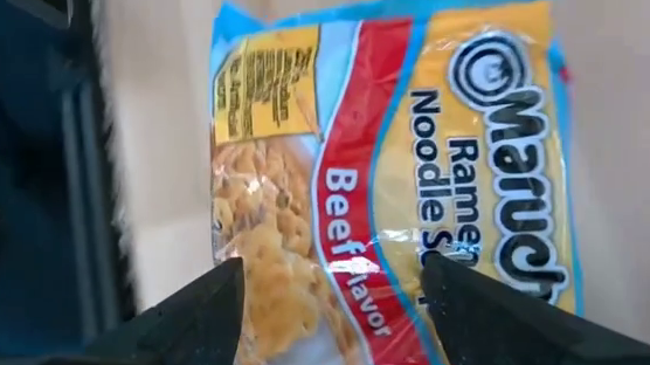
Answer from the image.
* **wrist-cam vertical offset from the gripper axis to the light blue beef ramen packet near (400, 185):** Up 2.6 cm.
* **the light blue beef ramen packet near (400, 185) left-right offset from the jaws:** Right 1.5 cm.
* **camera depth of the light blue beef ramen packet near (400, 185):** 10.1 cm.
